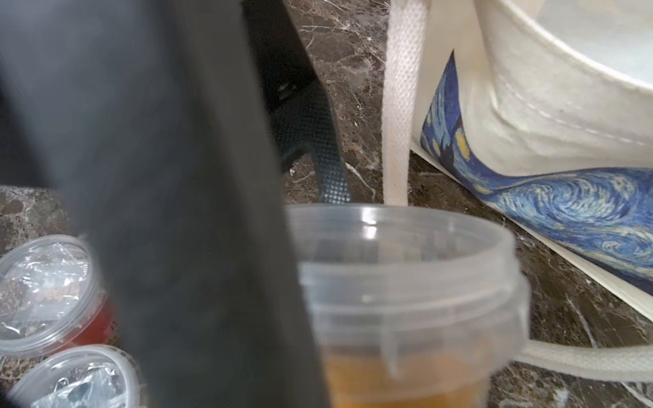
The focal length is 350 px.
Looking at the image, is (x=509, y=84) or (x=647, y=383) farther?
(x=647, y=383)

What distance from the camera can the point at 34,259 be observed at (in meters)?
0.228

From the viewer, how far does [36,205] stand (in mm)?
331

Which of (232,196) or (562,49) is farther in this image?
(562,49)

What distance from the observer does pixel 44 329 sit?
20.7 centimetres

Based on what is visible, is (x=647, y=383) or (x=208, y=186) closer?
(x=208, y=186)

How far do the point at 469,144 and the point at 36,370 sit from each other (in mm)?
257

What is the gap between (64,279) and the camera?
0.733 feet

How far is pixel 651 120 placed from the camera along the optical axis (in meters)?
0.092

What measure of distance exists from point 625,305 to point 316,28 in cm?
46.7

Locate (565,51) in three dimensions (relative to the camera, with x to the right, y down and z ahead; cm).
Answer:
(7.1, -4.2, 9.9)

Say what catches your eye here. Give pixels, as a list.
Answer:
- orange-labelled jar [409,328]

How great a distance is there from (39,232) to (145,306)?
0.366 metres

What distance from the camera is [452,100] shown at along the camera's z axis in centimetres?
20.3

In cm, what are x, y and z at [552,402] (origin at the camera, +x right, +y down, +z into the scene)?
(16.1, 13.1, 23.7)

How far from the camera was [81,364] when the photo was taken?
195 millimetres

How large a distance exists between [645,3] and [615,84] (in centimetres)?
26.2

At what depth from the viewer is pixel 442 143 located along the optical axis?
0.745ft
